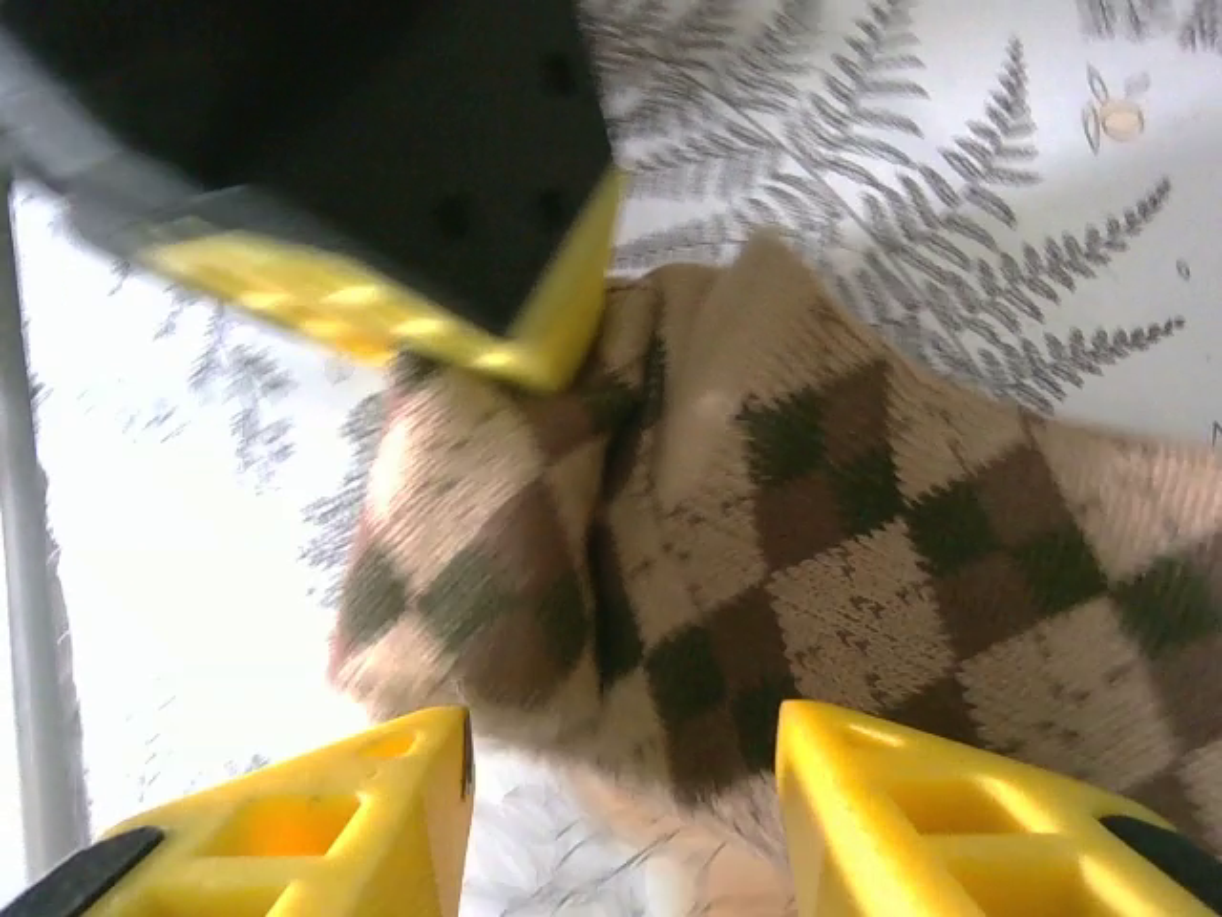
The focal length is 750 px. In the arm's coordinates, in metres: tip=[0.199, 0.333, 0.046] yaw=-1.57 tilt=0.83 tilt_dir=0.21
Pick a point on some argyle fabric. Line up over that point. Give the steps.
Argyle fabric: at (757, 514)
Spot straight below the gripper: (662, 742)
Error right in the picture ≈ 0.018 m
Error up in the picture ≈ 0.034 m
Picture right, in the arm's axes = (cos(yaw), sin(yaw)) = (cos(-1.57), sin(-1.57)) = (0.001, -1.000)
Picture up, in the arm's axes = (-sin(yaw), cos(yaw)) = (1.000, 0.001)
Move = error right × picture right + error up × picture up = 0.018 × (0.001, -1.000) + 0.034 × (1.000, 0.001) = (0.034, -0.018) m
Goal = tip + move = (0.199, 0.333) + (0.034, -0.018) = (0.233, 0.315) m
Distance to move = √(0.034² + (-0.018)²) = 0.038 m
Lined up before moving (within 0.02 m)? 0.038 ≥ 0.02, so no
